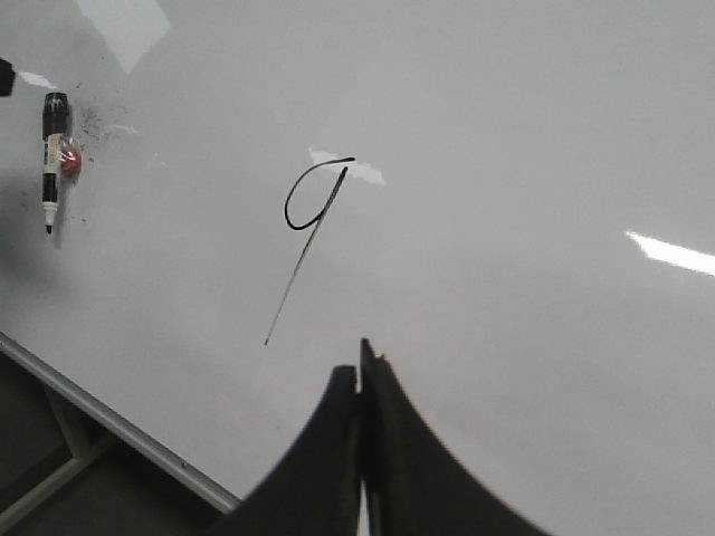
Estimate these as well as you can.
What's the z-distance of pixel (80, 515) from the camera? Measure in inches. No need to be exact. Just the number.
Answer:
45
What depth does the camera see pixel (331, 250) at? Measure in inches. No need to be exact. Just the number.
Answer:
16
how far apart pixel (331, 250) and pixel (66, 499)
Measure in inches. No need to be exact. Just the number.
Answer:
43
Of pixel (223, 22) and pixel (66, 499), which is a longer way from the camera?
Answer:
pixel (66, 499)
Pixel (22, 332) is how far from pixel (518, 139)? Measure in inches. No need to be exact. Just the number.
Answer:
21
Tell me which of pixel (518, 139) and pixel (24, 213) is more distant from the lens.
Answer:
pixel (24, 213)
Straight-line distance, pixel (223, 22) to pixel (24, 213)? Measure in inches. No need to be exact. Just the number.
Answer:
12
